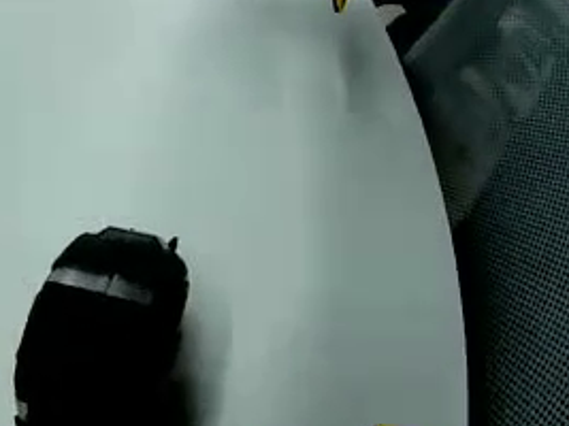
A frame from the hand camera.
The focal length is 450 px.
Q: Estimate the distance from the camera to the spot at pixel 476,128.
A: 34.1 cm
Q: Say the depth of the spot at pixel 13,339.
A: 17.7 cm
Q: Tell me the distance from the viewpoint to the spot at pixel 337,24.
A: 43.4 cm
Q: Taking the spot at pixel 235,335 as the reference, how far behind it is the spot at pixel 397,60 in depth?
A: 20.2 cm
